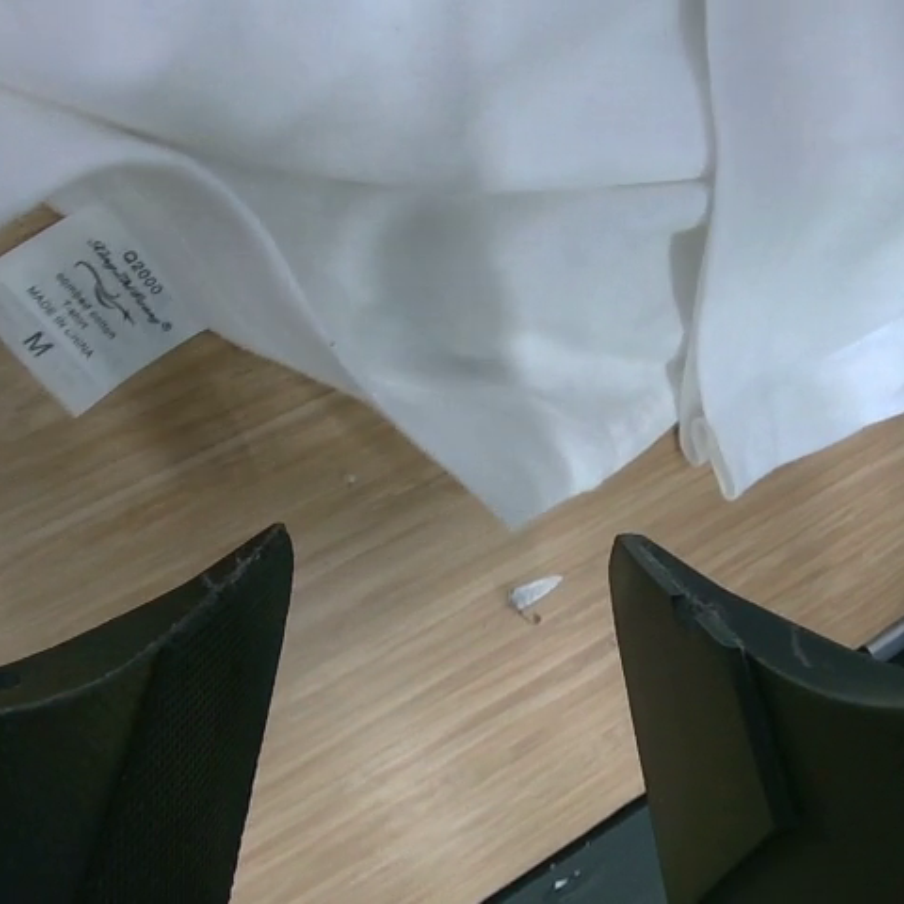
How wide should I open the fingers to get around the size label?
Approx. 3.0 cm
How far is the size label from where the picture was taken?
Approx. 13.5 cm
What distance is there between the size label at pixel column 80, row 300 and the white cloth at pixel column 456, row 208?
Approx. 7.5 cm
